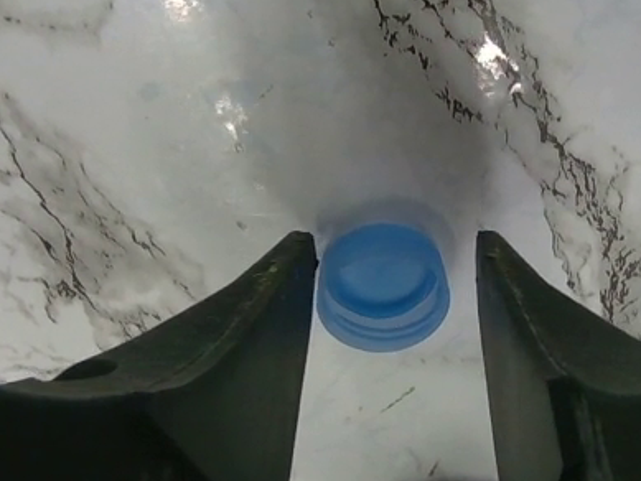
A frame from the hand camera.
the small blue bottle cap z-depth (inches) = 6
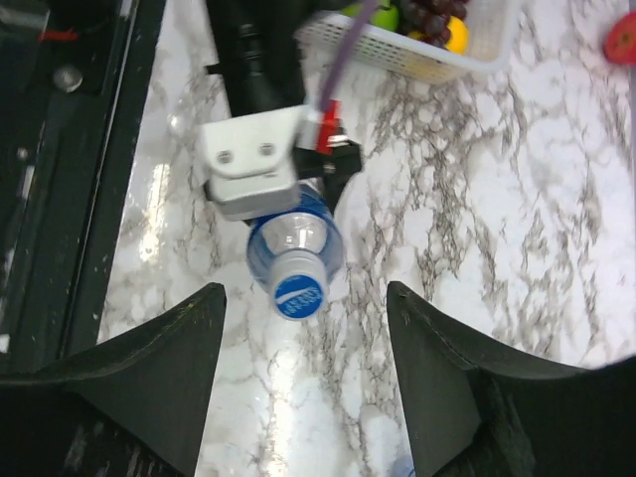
the cap z-depth (inches) = 7
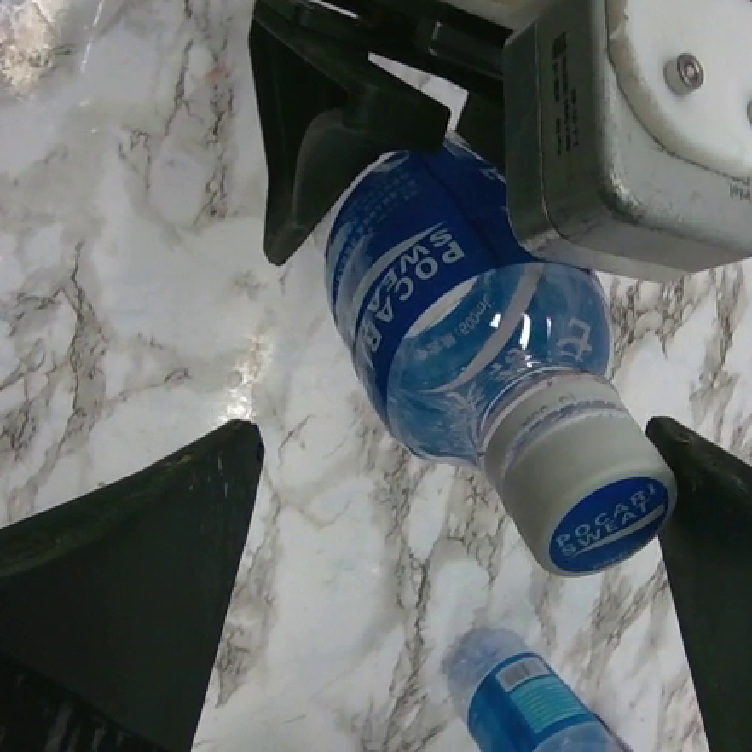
the cap z-depth (inches) = 4
